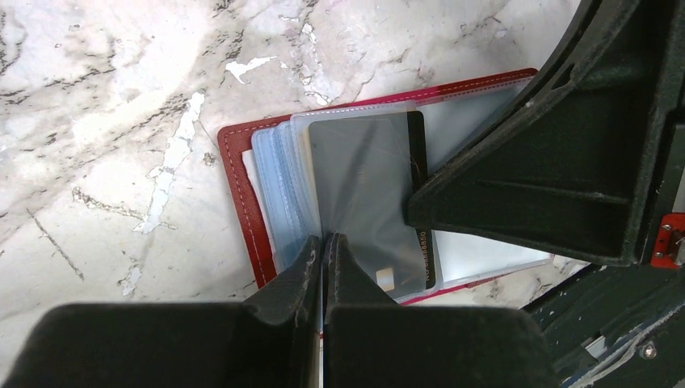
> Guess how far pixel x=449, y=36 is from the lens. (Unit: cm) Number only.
17.1
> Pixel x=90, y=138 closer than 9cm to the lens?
No.
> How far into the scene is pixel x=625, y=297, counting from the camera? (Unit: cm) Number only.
23.4
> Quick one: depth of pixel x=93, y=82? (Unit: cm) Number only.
12.9
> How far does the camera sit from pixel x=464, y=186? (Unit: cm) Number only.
14.1
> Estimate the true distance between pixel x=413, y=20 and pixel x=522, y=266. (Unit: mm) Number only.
142
